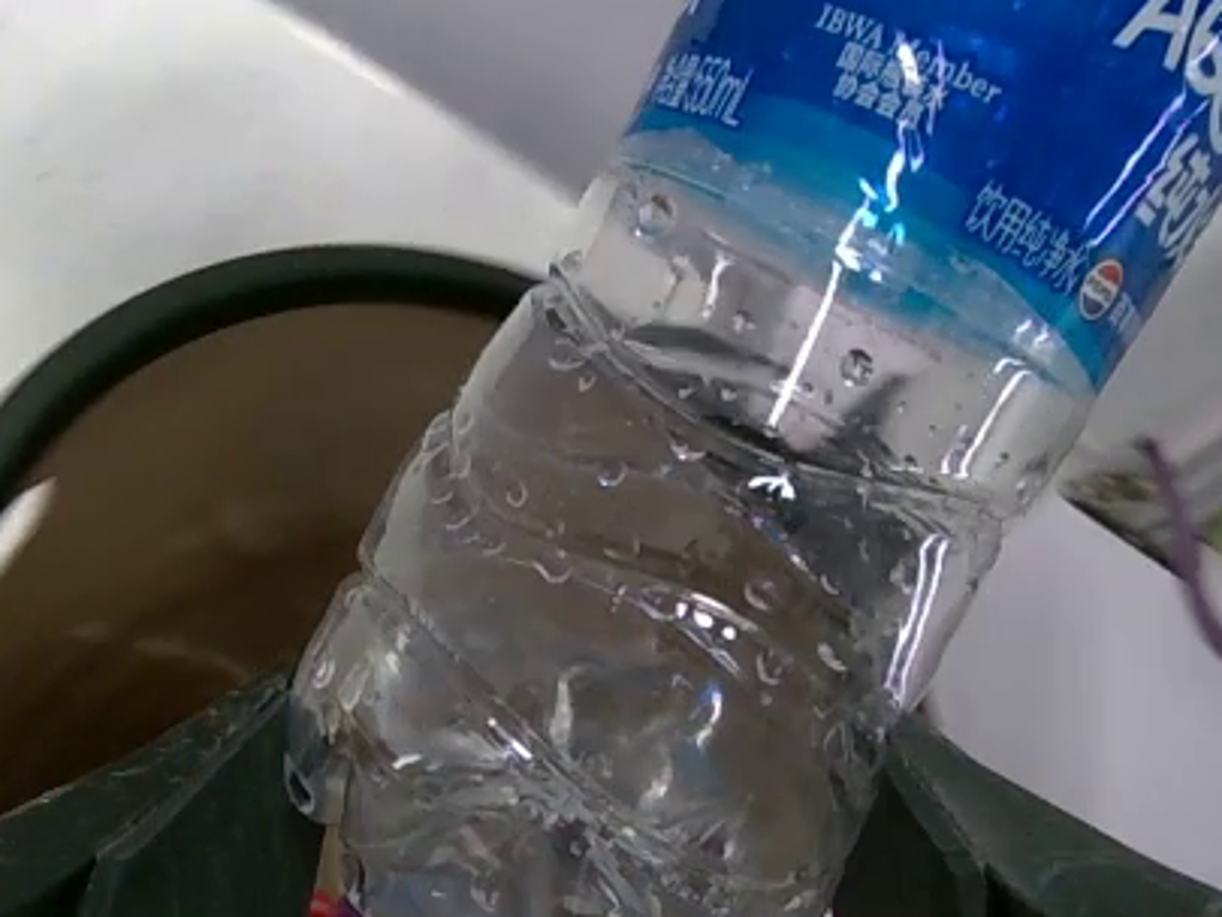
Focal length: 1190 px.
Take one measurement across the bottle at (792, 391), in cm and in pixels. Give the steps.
True size ≈ 5.6 cm
Opposite edges: (562, 259), (1015, 519)
Size in the image = √((1015 − 562)² + (519 − 259)²) = 522 px
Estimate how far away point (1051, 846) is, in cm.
8.7
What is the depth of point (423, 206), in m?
0.63
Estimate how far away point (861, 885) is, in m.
0.12
